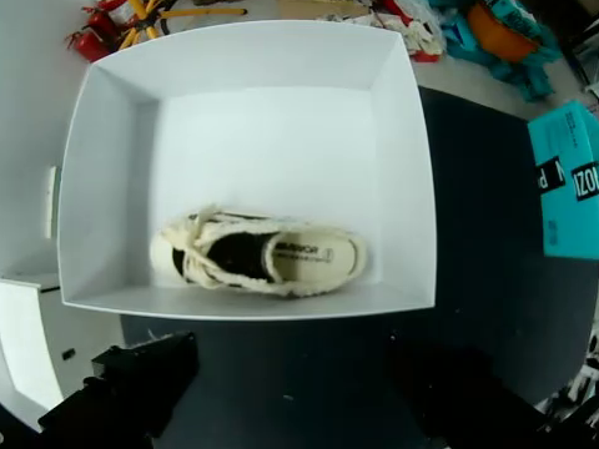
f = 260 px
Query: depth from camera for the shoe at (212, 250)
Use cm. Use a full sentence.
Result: The picture puts the shoe at (212, 250) at a depth of 28.2cm.
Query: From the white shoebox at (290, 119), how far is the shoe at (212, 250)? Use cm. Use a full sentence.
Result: The actual distance between the white shoebox at (290, 119) and the shoe at (212, 250) is close to 21.0cm.
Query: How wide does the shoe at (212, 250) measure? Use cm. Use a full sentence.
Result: Width-wise, the shoe at (212, 250) comes in at 7.5cm.
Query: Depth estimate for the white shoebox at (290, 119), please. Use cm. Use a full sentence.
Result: The camera sees the white shoebox at (290, 119) at a depth of 34.1cm.
